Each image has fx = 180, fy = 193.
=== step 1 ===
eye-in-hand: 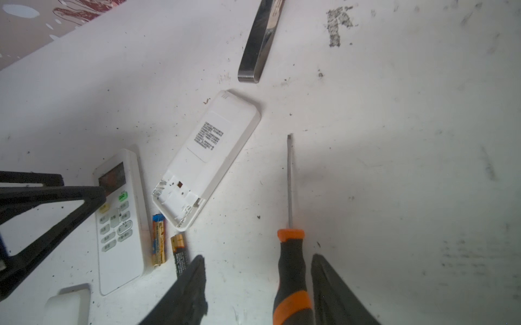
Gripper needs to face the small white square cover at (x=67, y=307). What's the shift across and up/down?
Shift 0.187 metres to the left and 0.114 metres down.
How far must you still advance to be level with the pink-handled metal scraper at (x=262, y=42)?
Around 0.151 metres to go.
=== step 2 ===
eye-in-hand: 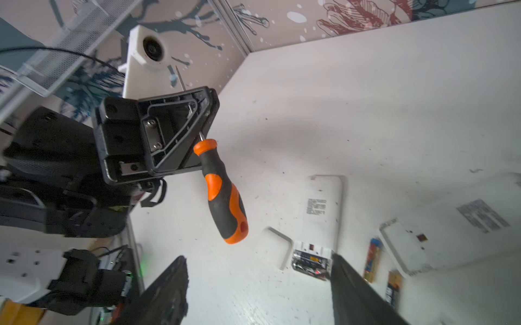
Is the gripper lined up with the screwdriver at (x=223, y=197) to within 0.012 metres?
nope
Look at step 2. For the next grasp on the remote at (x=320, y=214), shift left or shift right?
That's right.
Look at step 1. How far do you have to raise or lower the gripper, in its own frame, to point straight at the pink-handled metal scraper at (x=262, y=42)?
You need 0.103 metres up.
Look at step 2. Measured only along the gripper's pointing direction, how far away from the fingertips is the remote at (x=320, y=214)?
0.126 metres ahead.
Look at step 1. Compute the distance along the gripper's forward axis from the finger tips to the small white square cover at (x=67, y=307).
The small white square cover at (x=67, y=307) is 0.040 metres ahead.
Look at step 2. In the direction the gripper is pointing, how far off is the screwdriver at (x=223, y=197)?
0.050 metres in the pointing direction.
